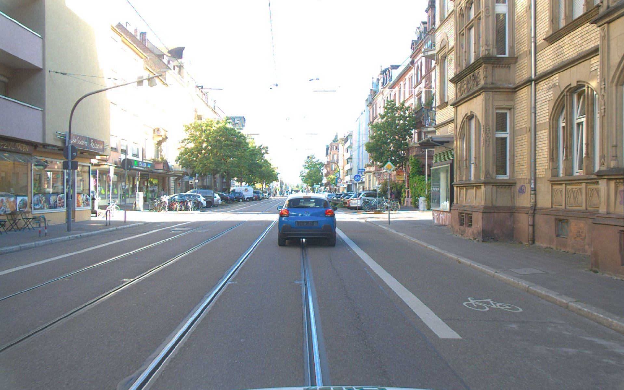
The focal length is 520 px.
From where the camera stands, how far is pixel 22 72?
21235mm

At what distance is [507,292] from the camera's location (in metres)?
8.56

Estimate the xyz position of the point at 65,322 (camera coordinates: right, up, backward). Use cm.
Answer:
(-306, -152, -639)

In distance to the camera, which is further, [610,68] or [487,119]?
[487,119]

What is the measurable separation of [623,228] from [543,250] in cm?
436

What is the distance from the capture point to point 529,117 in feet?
50.9

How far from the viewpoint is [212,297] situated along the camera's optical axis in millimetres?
7757

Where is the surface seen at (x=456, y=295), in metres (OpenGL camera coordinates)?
(2.15, -1.53, -8.11)

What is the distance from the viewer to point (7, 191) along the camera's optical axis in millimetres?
21329

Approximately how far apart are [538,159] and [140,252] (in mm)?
11386

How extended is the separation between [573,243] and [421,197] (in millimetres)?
31236

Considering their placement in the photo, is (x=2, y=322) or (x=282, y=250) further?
(x=282, y=250)

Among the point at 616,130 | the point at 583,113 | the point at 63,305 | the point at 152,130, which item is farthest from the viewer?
the point at 152,130

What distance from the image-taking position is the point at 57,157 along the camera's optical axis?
23827 mm

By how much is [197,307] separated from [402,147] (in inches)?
1835

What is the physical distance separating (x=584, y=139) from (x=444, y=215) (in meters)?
11.4

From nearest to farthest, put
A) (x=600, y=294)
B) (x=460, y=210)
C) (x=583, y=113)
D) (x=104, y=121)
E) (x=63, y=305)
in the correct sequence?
(x=63, y=305), (x=600, y=294), (x=583, y=113), (x=460, y=210), (x=104, y=121)

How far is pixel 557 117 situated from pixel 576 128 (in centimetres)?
84

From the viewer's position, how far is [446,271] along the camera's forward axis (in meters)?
10.7

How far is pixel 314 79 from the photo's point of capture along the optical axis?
21371mm

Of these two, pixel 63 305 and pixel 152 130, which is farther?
pixel 152 130

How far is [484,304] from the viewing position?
7.46 metres

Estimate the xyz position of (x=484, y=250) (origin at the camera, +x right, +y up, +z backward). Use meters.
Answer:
(4.44, -1.49, -13.92)
